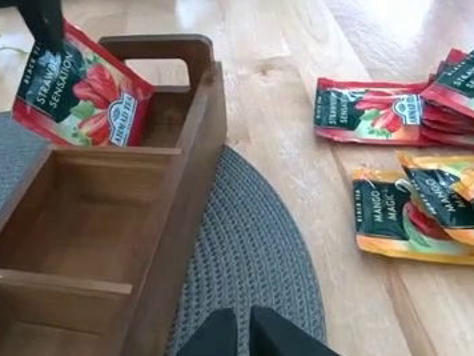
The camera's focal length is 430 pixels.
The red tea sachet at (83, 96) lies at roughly 22.9 cm from the camera.
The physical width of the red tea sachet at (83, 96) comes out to 7.1 cm.
